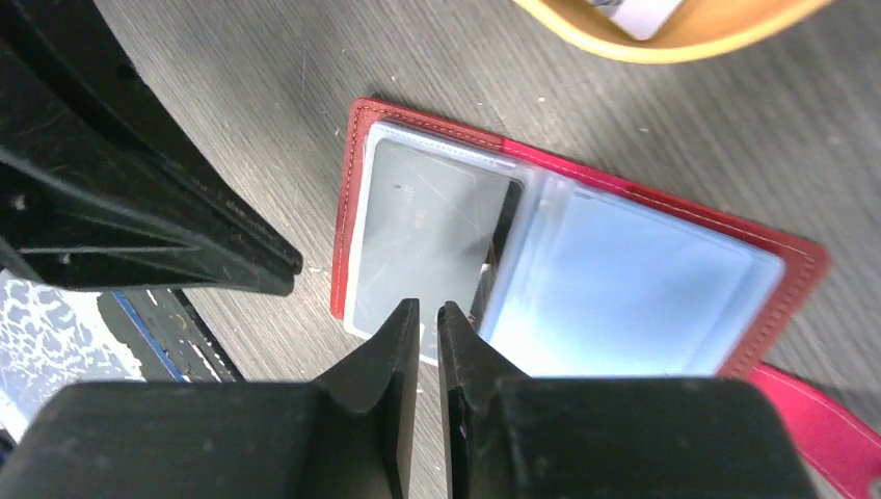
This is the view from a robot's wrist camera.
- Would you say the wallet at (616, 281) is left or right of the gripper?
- Right
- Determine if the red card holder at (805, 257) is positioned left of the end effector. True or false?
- False
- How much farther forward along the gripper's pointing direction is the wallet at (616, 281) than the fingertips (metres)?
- 0.008 m
